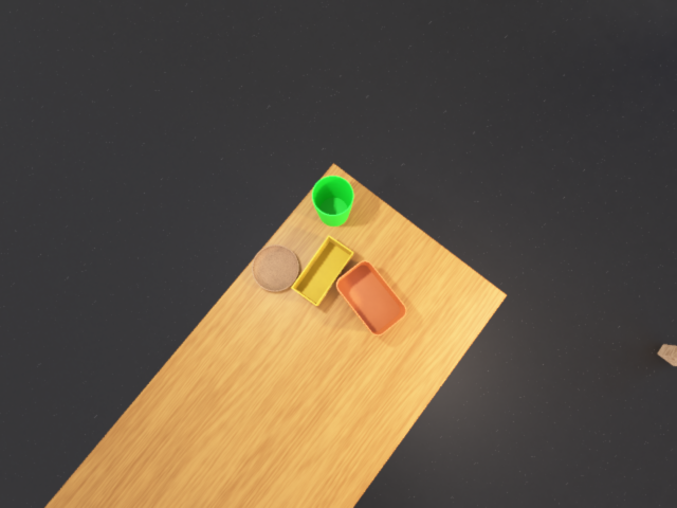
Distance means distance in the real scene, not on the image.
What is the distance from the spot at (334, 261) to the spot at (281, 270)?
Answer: ~134 millimeters
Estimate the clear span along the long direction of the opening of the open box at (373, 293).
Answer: ~155 millimeters
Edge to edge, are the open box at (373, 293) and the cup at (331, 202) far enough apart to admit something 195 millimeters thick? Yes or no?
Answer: No
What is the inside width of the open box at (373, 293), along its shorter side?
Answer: ~94 millimeters
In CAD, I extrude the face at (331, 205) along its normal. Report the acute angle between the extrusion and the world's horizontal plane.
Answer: ~90 deg
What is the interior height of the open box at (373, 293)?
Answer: ~75 millimeters
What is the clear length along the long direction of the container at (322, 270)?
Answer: ~146 millimeters
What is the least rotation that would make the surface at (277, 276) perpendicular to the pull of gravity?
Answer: ~0 deg
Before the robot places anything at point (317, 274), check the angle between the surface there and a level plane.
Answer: ~0 deg
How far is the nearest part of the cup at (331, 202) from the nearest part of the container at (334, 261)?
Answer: ~31 millimeters
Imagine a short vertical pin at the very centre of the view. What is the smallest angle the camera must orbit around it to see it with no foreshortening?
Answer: ~82 deg
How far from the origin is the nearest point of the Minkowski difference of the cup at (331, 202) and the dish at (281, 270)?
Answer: ~107 millimeters
